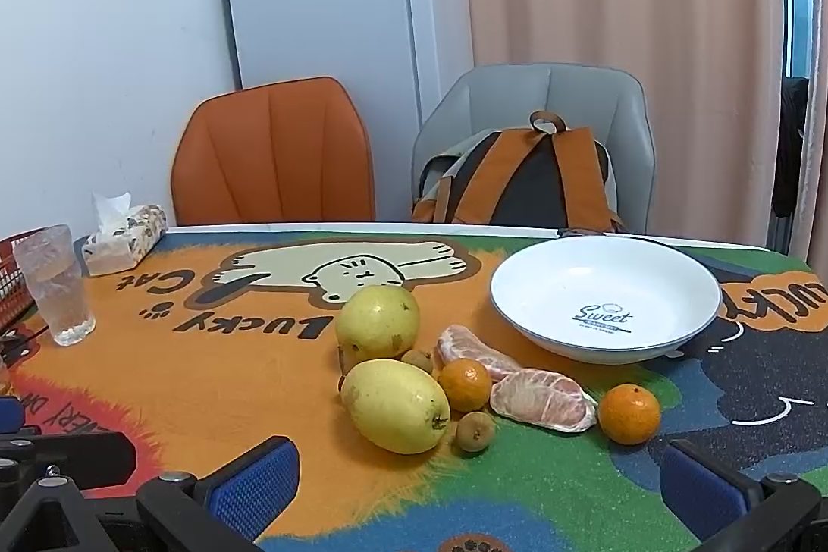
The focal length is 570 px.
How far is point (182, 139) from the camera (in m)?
1.16
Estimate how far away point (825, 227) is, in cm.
158.0
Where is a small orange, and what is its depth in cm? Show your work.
Position in the image: (631, 413)
Opposite edges: (597, 414), (660, 414)
Size in pixels = 660 - 597 = 63 px
True size ≈ 4.3 cm
Distance from the camera = focal length * true size / size in pixels = 570 * 4.3 / 63 = 38.9 cm
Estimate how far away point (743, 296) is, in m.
0.53
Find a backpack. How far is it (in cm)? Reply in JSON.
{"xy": [517, 177], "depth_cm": 93.4}
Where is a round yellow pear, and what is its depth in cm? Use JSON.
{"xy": [394, 403], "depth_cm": 35.4}
